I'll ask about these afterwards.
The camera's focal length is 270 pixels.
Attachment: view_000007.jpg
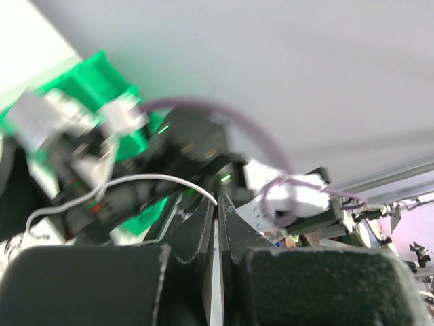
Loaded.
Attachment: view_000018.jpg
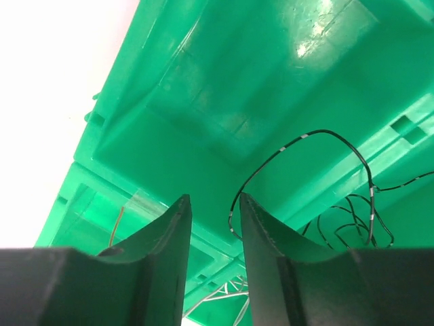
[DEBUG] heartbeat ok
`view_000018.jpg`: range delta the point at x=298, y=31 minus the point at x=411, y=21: 4.2 cm
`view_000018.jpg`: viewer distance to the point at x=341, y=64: 17.4 cm
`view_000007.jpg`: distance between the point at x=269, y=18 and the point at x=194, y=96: 28.3 cm
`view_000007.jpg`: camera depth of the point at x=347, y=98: 66.2 cm
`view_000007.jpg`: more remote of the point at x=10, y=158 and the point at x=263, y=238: the point at x=10, y=158
